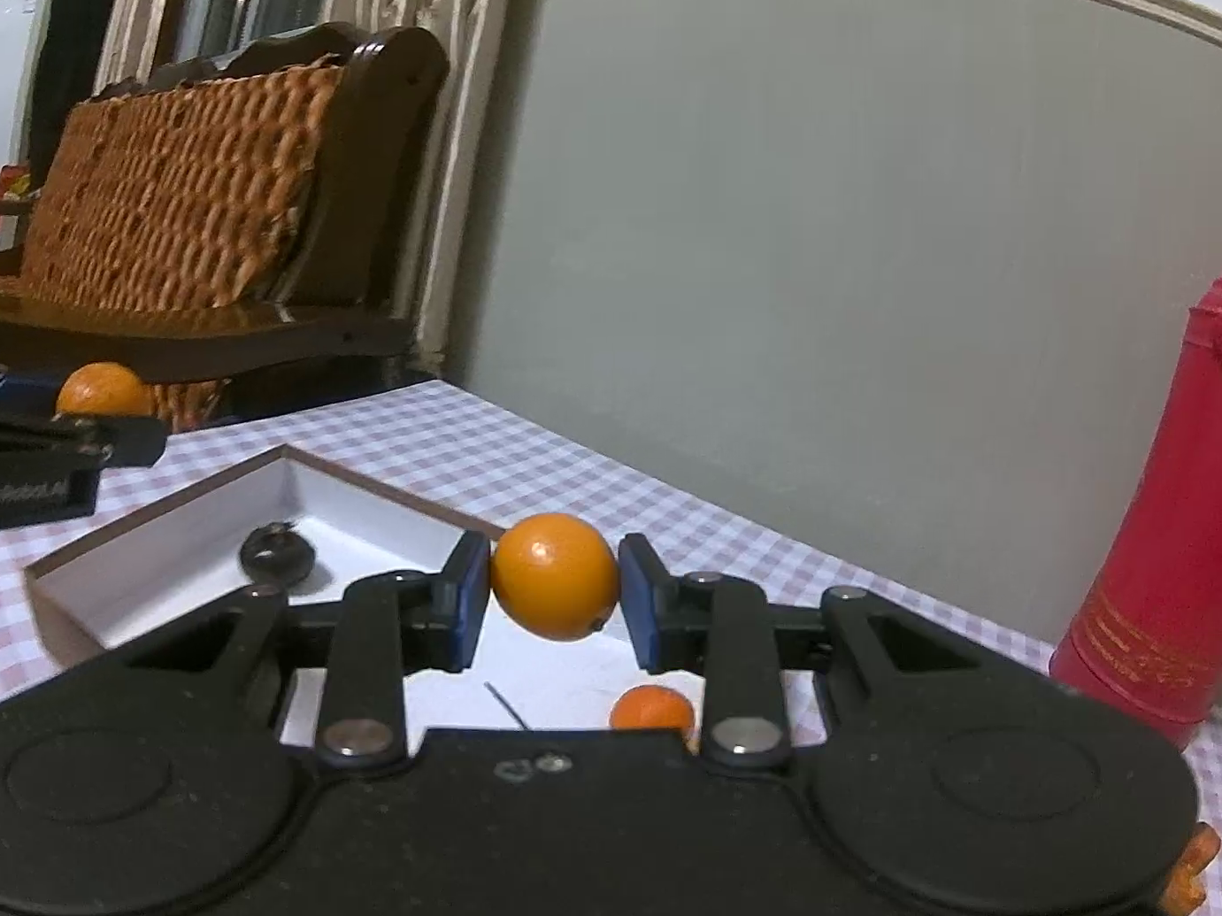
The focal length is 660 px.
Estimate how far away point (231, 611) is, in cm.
8.0
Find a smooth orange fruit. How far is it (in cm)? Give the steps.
Location: (553, 567)
Endpoints: (554, 513), (554, 639)
Apparent size = 639 - 513 = 126 px
True size: about 2.8 cm
Depth = focal length * true size / apparent size = 660 * 2.8 / 126 = 14.7 cm
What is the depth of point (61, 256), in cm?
114.5
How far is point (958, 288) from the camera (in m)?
0.470
